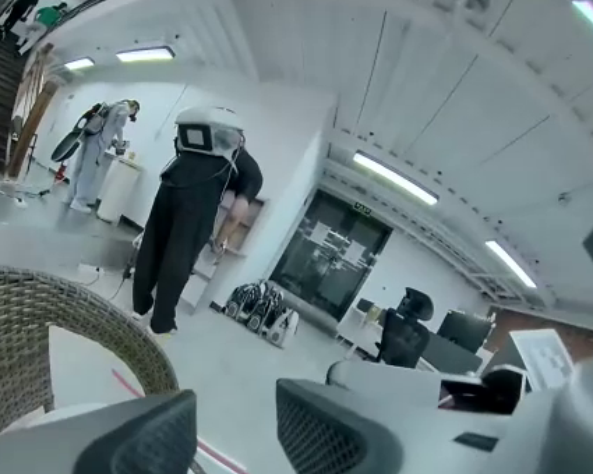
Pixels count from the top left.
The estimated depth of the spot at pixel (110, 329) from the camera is 0.7 ft.
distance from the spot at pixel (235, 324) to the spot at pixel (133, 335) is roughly 5.6 ft
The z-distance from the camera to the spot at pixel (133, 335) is 0.8 ft.
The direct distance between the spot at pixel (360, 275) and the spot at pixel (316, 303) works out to 3.4 ft.
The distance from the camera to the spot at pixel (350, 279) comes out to 13.8 ft.
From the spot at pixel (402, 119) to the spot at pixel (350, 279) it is 9.6 ft.
